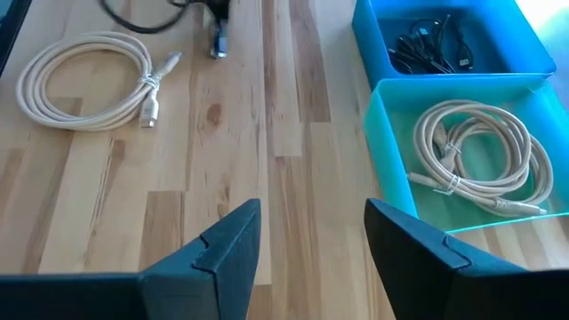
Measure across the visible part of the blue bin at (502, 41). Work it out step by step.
True span ≈ 26.4 cm
Edge pixels: (359, 44), (534, 33)
Span in the image = √((534 − 359)² + (44 − 33)²) = 175 px
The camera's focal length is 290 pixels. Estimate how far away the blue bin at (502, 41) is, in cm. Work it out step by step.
Distance from the camera = focal length × true span / span in the image = 290 × 26.4 / 175 = 43.7 cm
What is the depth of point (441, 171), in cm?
33.6
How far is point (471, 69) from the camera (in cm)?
45.8
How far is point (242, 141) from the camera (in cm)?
35.9
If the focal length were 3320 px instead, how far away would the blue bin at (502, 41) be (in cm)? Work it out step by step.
Distance from the camera = focal length × true span / span in the image = 3320 × 26.4 / 175 = 500.8 cm
